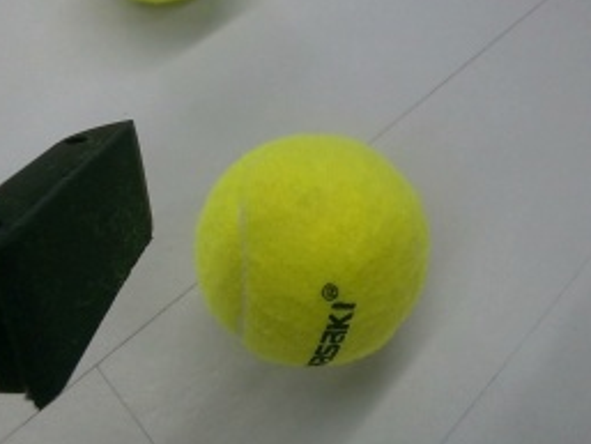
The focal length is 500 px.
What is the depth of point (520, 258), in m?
0.178
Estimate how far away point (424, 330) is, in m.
0.161
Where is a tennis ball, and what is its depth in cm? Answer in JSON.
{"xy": [311, 235], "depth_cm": 11.4}
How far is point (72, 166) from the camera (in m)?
0.074
